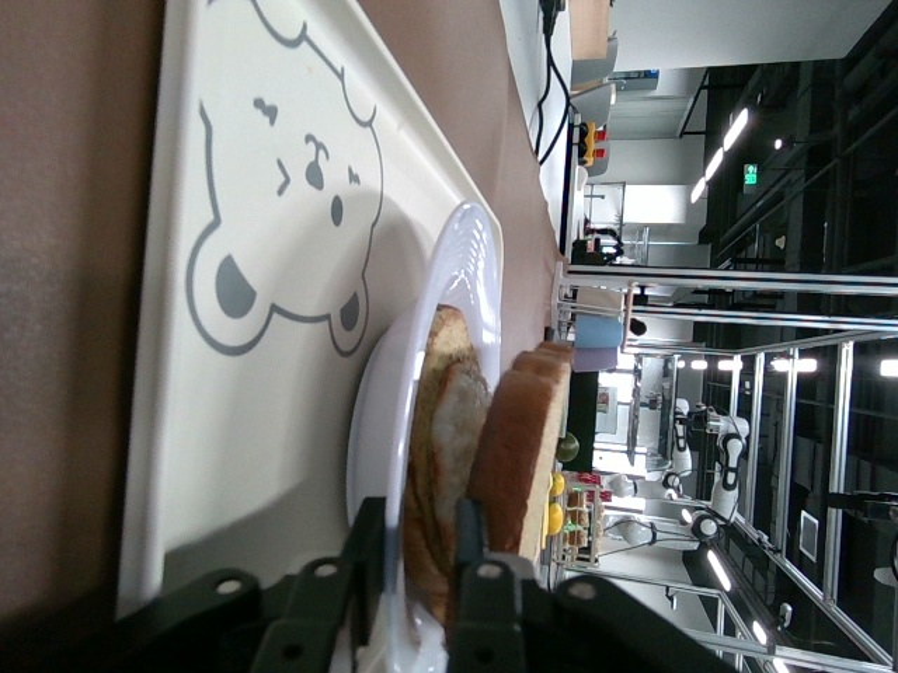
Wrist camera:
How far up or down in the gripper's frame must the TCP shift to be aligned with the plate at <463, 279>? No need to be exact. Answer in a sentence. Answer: The TCP, moving up or down in the gripper's own frame to center on the plate at <463, 279>, needs to go 8 centimetres up.
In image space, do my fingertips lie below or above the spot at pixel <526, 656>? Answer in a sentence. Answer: The fingertips appear above the spot at pixel <526, 656> in the picture.
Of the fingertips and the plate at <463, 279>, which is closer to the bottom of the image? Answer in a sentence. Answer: The fingertips are nearer the bottom of the image than the plate at <463, 279>.
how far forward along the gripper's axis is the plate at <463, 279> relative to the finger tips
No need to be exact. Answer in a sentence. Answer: Only counting the approach direction, the plate at <463, 279> is forward of the fingertip plane by 8 centimetres.
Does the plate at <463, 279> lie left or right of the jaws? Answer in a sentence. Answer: With the gripper as reference, the plate at <463, 279> sits to the right.
